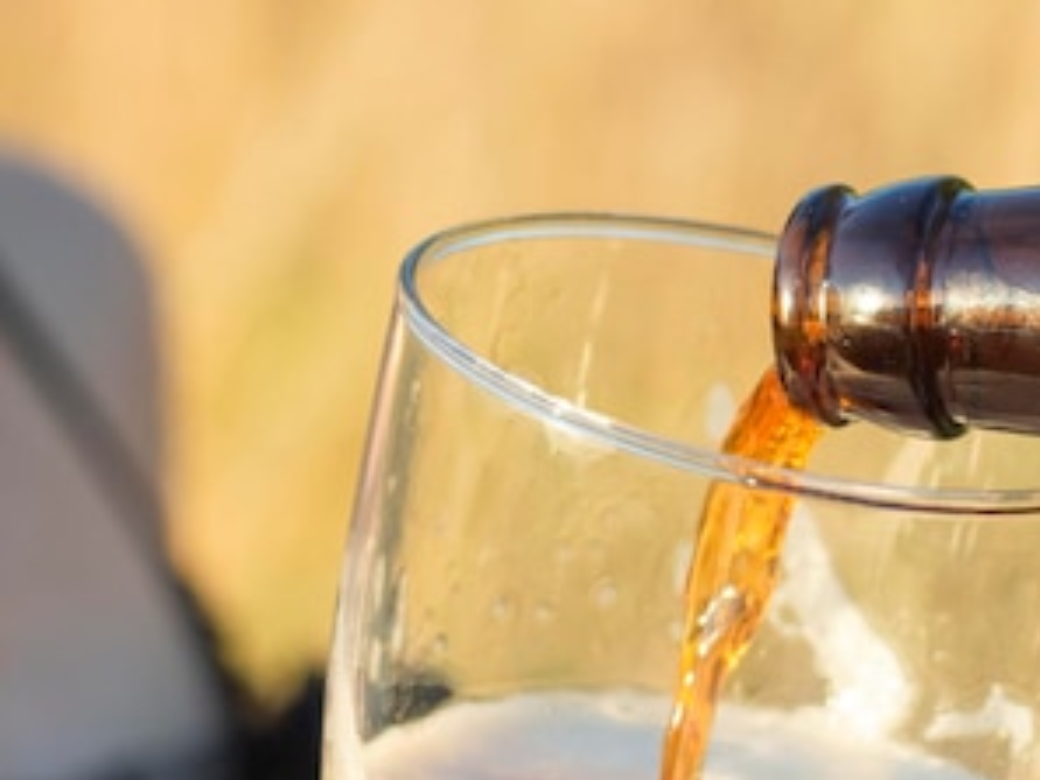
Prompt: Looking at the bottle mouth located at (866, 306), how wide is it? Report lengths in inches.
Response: Approximately 0.9 in.

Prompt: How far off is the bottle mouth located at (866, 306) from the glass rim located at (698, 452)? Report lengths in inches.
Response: My estimate is 1.6 in.

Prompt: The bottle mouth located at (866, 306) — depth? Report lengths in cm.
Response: Somewhere near 43.4 cm.

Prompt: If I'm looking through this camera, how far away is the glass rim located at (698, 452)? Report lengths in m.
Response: Estimated at 0.466 m.

